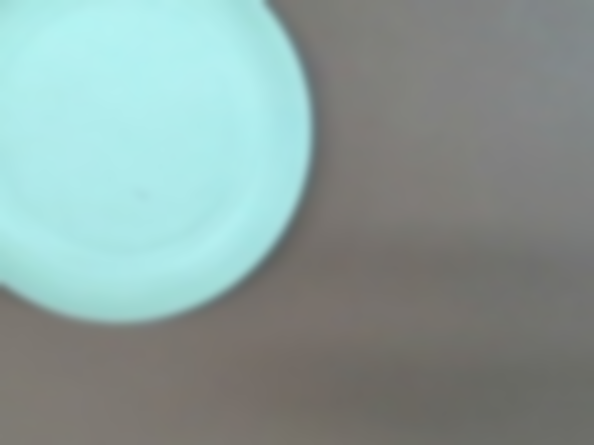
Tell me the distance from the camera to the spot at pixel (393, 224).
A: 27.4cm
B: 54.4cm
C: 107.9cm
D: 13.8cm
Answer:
B: 54.4cm
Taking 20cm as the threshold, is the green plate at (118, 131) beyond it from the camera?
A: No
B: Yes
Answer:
B: Yes
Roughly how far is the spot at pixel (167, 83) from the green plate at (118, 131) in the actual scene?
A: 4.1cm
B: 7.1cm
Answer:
A: 4.1cm
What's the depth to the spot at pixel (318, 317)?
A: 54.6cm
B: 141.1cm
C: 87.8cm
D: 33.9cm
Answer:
A: 54.6cm
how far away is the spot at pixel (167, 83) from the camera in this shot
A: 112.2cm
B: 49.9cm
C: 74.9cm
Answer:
B: 49.9cm
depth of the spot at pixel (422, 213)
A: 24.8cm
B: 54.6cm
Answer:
B: 54.6cm
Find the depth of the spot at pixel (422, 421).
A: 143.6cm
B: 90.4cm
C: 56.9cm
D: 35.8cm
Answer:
C: 56.9cm
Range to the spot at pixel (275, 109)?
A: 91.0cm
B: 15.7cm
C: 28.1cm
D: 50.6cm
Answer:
D: 50.6cm
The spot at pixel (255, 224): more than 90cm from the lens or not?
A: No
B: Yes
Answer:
A: No
